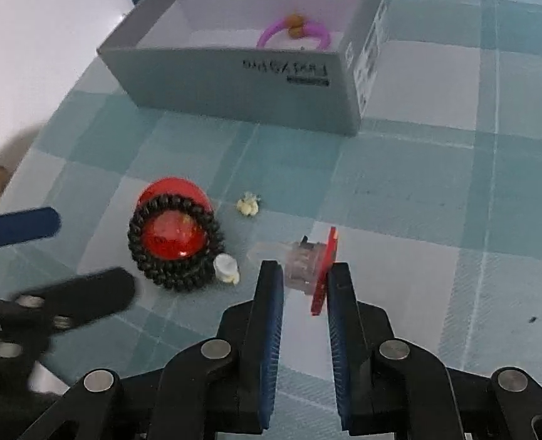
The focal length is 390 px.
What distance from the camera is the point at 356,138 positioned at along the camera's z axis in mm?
213

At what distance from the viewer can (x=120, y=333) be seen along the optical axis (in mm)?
201

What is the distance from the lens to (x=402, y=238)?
0.178m

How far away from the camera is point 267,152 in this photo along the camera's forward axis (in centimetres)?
22.9

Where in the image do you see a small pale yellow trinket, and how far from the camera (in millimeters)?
(247, 204), 208 millimeters

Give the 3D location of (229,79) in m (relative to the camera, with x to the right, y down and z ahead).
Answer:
(-0.025, -0.080, 0.210)

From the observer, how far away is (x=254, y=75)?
7.82 inches

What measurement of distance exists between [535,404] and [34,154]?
0.381 m

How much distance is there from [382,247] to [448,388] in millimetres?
119

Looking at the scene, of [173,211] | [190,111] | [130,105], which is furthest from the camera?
[130,105]

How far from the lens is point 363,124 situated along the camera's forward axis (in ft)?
0.710

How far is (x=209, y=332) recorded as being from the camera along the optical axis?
187 millimetres

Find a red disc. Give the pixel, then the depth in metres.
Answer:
[326, 273], 0.119 metres

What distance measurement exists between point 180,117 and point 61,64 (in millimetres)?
903

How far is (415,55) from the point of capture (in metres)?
0.229

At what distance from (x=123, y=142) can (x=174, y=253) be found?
0.403ft

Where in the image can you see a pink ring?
(294,32)

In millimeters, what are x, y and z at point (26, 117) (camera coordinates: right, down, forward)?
(-676, -254, 874)

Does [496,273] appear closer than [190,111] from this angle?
Yes

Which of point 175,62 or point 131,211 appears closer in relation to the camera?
point 175,62
